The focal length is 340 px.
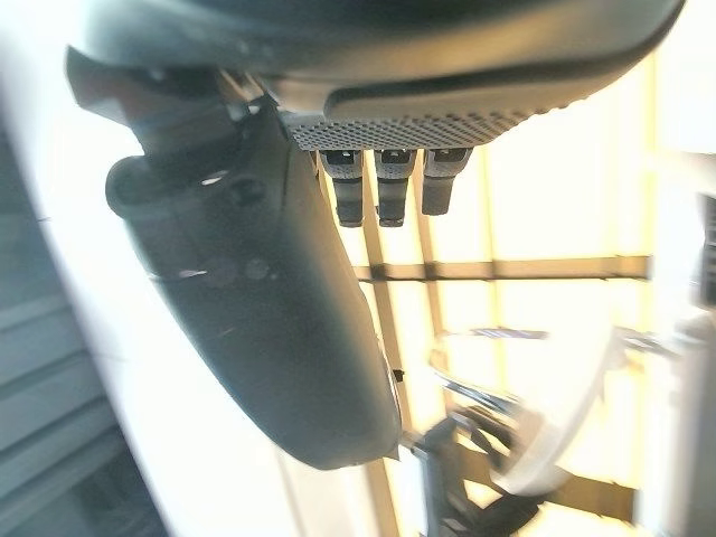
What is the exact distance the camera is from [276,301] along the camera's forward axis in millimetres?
61

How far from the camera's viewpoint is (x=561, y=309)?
78.3 cm

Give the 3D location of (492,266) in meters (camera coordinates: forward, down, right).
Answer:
(0.832, -0.028, 0.332)

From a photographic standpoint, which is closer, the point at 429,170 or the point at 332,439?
the point at 332,439

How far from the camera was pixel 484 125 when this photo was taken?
0.225ft

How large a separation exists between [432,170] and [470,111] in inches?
3.29

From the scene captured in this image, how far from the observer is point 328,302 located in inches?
2.57

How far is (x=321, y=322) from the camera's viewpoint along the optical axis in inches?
2.59

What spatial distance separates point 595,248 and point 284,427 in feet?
2.816

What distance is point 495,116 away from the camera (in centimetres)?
6.4

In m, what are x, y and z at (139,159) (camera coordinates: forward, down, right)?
(0.050, -0.017, -0.031)

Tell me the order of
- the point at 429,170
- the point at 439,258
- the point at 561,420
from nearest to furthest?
the point at 429,170, the point at 561,420, the point at 439,258

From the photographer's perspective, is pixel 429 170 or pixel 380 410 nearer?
pixel 380 410

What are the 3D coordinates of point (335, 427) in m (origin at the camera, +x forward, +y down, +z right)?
(0.076, 0.033, -0.005)

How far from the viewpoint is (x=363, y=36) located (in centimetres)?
4.2

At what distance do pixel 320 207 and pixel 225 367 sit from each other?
3.4 centimetres

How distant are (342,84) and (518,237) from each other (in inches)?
32.97

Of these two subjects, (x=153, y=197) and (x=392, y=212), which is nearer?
(x=153, y=197)

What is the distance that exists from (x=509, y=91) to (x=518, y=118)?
15 mm

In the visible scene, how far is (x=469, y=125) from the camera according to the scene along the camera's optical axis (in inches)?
2.71

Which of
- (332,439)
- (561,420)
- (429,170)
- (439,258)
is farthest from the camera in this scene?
(439,258)

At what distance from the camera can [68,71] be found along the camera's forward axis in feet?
0.145
